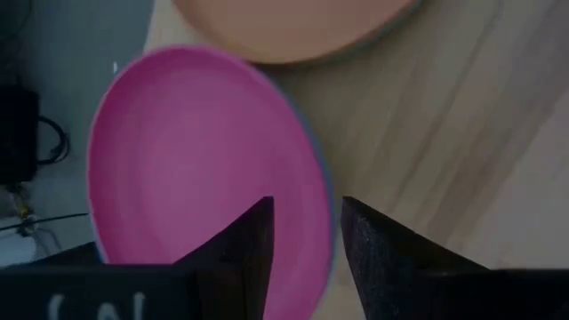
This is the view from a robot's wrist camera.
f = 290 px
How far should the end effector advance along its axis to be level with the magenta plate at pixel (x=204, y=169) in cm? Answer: 8.7 centimetres.
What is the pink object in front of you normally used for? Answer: Serving or holding food
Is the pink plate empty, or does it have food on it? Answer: Empty
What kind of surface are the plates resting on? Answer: A wooden tabletop
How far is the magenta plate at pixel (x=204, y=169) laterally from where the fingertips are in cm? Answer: 6.6 centimetres left.
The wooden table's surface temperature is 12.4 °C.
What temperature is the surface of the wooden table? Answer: 12.4 °C
